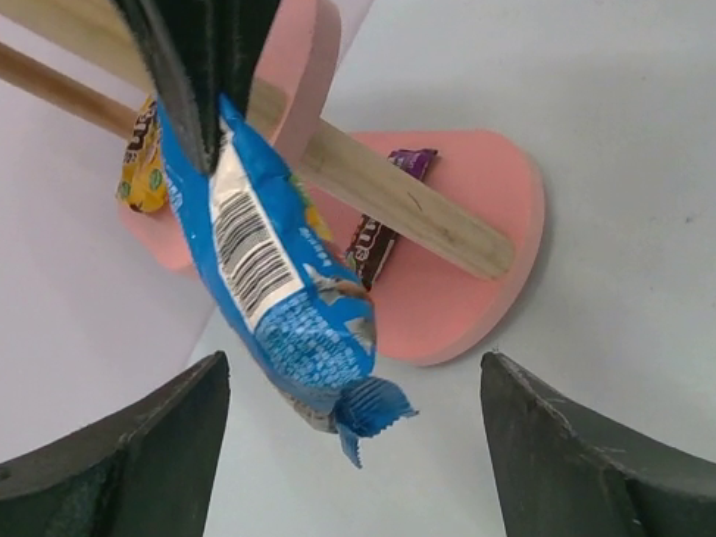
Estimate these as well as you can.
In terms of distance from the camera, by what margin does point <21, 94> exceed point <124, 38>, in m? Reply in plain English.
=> Subtracting the depth of point <124, 38> from that of point <21, 94> gives 0.410 metres.
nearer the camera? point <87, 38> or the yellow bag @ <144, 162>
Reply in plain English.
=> Of point <87, 38> and the yellow bag @ <144, 162>, the camera is closer to point <87, 38>.
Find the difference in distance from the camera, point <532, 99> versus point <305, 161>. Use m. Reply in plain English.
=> Point <532, 99> sits deeper in the scene than point <305, 161>, by 0.160 metres.
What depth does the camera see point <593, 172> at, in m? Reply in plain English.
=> Looking through the camera, point <593, 172> is about 0.360 metres away.
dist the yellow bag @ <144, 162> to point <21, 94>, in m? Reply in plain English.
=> A straight line from the yellow bag @ <144, 162> to point <21, 94> would be 0.347 metres long.
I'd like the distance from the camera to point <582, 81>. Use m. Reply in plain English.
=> The camera is separated from point <582, 81> by 0.400 metres.
